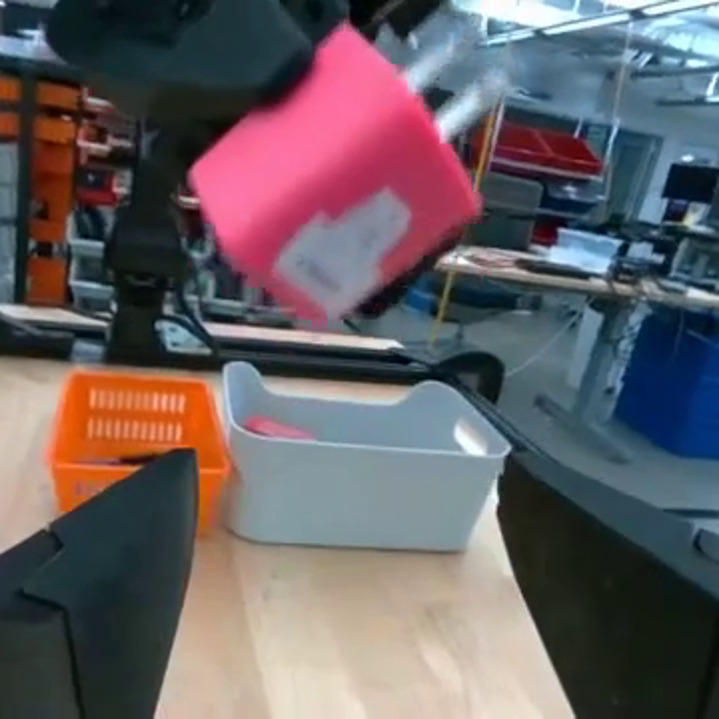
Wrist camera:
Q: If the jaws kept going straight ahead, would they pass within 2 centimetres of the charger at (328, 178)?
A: no
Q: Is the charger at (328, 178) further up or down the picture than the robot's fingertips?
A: up
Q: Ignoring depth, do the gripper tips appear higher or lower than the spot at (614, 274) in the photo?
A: lower
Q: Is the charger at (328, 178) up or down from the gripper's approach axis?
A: up
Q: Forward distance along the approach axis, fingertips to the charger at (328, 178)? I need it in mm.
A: 35 millimetres
